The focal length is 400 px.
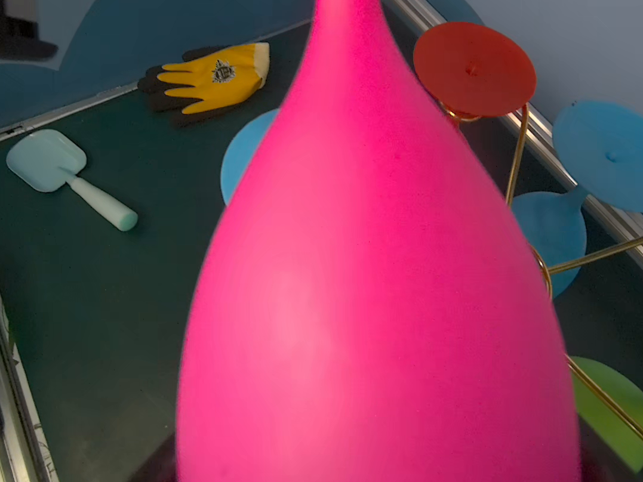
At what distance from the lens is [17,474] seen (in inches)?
18.08

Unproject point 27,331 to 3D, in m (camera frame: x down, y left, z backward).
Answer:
(0.089, 0.322, -0.511)

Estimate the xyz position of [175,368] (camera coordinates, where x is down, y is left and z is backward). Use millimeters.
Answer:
(129, 158, -494)

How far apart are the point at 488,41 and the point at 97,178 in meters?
0.537

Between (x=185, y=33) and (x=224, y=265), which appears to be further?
(x=185, y=33)

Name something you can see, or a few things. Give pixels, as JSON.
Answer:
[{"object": "bowl", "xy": [371, 297]}]

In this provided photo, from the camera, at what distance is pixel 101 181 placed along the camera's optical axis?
22.93 inches

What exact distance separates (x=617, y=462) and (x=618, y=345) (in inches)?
21.85

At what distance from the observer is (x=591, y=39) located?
456 millimetres

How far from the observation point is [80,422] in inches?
18.80

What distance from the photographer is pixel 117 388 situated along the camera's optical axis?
1.599ft

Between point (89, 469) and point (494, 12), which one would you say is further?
point (494, 12)

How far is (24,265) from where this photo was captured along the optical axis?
537 mm

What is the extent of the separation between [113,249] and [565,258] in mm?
509

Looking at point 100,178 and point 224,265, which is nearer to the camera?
point 224,265

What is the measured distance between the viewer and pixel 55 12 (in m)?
0.571

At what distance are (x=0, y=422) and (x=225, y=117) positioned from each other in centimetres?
41.8

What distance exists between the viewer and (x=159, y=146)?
0.606 metres
